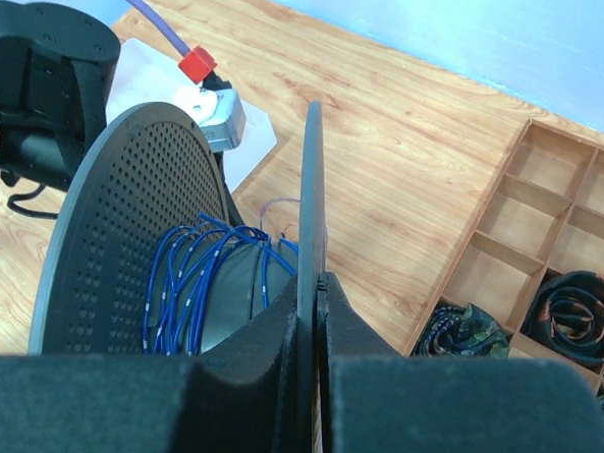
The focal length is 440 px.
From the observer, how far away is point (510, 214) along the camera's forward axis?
52.5 centimetres

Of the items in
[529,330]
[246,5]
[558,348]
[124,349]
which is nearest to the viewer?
[124,349]

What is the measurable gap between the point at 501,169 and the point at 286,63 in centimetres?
37.5

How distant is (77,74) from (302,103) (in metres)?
0.42

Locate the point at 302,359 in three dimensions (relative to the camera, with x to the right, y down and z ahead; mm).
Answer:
(0, 28, 94)

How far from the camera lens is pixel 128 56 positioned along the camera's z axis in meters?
0.75

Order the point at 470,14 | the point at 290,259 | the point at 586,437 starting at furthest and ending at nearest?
1. the point at 470,14
2. the point at 290,259
3. the point at 586,437

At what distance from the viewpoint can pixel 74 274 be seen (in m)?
0.12

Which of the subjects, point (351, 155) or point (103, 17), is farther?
point (103, 17)

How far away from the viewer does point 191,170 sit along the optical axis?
0.626ft

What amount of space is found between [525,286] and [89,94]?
18.31 inches

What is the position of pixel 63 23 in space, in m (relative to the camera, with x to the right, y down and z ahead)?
(-0.148, -0.126, 0.281)

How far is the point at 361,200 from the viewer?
57.3 cm

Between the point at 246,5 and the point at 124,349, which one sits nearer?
the point at 124,349

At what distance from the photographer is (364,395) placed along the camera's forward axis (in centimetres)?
3.2

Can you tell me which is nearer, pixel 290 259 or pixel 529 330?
pixel 290 259

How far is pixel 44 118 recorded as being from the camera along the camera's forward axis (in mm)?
297

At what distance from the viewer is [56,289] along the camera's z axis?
0.11 metres

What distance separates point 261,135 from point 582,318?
44.5cm

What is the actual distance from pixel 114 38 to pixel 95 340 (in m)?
0.24

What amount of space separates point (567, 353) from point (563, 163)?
0.26 m

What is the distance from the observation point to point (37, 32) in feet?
0.87

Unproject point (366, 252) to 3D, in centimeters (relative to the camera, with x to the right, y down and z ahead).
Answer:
(8.1, 3.3, 54.2)
